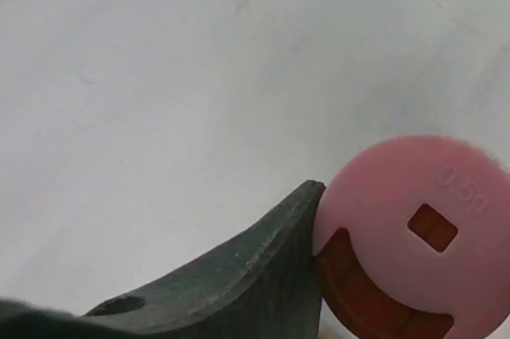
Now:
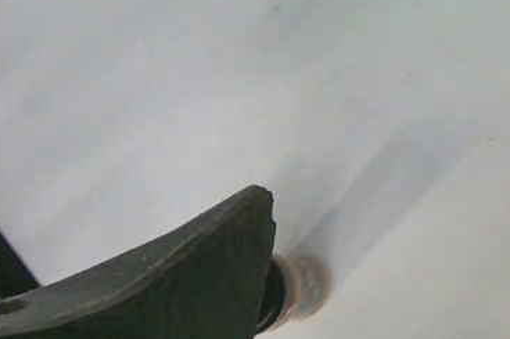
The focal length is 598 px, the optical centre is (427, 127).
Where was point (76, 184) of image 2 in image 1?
[8, 267]
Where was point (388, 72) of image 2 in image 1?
[397, 71]
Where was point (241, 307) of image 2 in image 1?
on the gripper
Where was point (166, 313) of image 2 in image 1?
on the gripper
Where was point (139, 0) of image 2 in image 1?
[65, 17]
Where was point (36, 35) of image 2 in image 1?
out of view
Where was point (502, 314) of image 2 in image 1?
out of view
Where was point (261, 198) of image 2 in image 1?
on the gripper
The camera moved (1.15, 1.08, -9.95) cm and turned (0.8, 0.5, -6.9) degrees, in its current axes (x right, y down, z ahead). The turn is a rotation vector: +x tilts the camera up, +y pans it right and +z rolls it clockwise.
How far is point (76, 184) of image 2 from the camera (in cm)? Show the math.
Match in image 1: (8, 267)
Lens distortion: too large to triangulate
Depth by eye ≈ 40.1 cm
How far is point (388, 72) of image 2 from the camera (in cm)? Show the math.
Match in image 1: (397, 71)
Lens distortion: small
Corrected for the turn = (397, 71) rotated by (-0.8, -0.5, 6.9) degrees = (398, 76)
Parallax in x = 398 − 388 = 10 px
Pixels from centre = 398 − 427 = -29 px
Depth = (focal length × move right − pixels from centre × move ahead) / parallax = (598 × 1.15 − (-29) × (-9.95)) / 10 = (687.7 − 288.55) / 10 = 399.15 / 10 = 39.9 cm
